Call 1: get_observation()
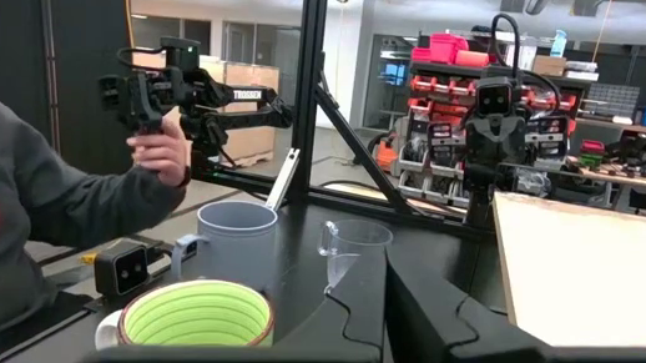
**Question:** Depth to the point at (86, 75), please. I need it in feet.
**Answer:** 7.1

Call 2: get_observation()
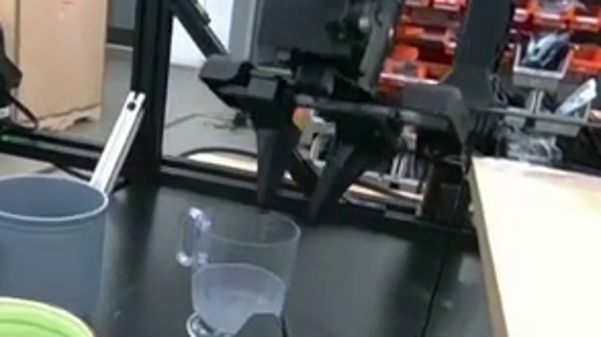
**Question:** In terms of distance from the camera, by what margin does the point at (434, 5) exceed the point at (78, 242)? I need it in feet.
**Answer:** 5.0

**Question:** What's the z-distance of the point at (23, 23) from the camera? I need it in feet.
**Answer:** 10.6

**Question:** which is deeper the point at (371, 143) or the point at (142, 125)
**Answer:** point at (142, 125)

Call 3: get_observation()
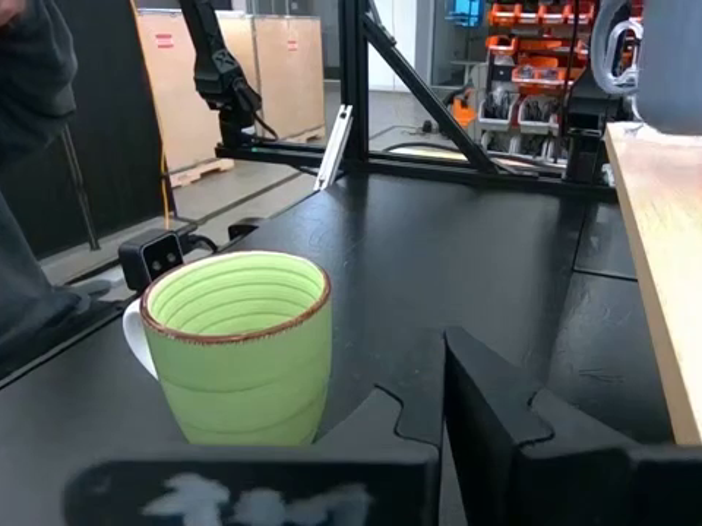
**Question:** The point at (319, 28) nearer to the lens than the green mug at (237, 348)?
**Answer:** no

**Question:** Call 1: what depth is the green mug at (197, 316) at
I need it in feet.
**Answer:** 0.9

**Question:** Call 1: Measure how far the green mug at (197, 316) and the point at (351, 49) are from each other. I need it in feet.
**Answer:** 13.9

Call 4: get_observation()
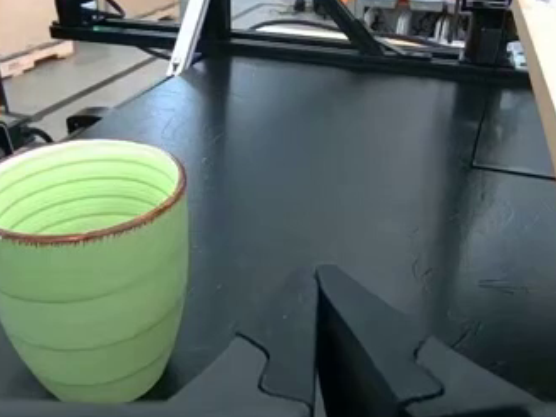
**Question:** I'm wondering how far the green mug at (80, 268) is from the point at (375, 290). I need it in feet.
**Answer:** 0.7

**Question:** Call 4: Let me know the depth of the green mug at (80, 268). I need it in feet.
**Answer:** 0.7

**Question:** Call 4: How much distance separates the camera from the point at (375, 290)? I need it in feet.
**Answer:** 1.2

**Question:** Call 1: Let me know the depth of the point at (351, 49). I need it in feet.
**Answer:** 13.9

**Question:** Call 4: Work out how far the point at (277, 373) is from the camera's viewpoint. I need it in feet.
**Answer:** 0.2

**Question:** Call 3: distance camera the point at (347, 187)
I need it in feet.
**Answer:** 2.6

